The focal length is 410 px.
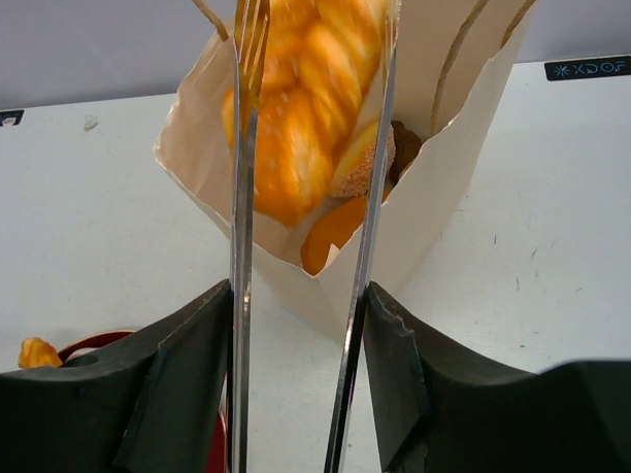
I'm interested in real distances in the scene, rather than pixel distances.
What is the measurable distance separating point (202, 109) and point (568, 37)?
544 millimetres

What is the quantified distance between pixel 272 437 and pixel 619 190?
1.644ft

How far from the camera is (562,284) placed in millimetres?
450

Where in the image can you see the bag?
[429, 230]

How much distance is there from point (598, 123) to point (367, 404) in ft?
1.518

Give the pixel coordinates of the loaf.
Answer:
[300,107]

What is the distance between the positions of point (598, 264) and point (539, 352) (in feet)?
0.413

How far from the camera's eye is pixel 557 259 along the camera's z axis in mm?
462

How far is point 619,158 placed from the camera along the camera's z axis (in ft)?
1.635

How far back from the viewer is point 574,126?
526 millimetres

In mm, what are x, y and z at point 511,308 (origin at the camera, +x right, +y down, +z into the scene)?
(221, 81, 450)

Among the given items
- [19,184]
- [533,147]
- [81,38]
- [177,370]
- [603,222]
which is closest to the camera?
[177,370]

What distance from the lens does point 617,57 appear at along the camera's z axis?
0.558 meters

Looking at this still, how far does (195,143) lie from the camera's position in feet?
0.820

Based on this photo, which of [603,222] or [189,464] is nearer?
[189,464]

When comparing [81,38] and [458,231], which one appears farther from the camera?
[81,38]

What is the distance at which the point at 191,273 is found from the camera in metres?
0.541

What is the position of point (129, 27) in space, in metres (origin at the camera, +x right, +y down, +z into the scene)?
(-0.267, -0.300, 0.581)

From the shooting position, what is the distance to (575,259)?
1.503 ft
